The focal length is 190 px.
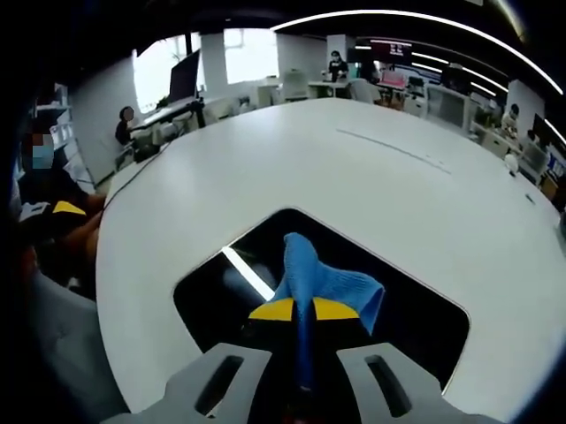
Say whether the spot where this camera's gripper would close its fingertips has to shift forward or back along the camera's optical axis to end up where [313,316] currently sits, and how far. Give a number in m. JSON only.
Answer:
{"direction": "back", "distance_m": 0.041}

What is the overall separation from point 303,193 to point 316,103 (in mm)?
768

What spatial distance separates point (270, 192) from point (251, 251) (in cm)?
9.8

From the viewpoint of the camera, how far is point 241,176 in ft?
0.907

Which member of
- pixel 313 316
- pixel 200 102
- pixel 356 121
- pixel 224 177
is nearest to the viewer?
pixel 313 316

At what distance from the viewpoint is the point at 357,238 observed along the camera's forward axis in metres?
0.175

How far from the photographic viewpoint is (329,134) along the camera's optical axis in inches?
15.94

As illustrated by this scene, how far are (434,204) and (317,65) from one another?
6.799 m

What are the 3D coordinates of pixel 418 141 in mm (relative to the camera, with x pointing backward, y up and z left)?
(-403, 205, -346)

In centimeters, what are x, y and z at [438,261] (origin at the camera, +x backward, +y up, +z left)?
(-14.4, -4.6, -14.6)

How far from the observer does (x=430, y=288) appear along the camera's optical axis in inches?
4.81

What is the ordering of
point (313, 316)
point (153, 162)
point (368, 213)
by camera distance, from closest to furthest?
point (313, 316), point (368, 213), point (153, 162)

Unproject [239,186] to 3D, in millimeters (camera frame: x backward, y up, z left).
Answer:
(-253, 41, 76)

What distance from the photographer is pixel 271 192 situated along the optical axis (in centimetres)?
24.0

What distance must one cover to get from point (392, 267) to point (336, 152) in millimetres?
245

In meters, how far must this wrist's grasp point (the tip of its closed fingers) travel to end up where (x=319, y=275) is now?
0.018

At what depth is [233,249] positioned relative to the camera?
167 millimetres

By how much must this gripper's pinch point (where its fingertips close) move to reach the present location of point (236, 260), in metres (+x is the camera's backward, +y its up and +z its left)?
(-0.030, 0.016, 0.062)

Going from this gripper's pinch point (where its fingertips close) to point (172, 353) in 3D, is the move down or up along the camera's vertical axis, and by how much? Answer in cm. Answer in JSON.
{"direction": "down", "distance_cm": 5.4}

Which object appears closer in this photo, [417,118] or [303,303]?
[303,303]

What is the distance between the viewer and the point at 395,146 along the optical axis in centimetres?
35.7

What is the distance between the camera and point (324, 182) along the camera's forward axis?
25.0cm

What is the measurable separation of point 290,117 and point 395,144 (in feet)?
1.161

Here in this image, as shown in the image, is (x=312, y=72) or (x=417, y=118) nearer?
(x=417, y=118)

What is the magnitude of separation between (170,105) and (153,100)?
3751mm

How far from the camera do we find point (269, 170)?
11.06 inches

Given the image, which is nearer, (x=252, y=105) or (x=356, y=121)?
(x=356, y=121)
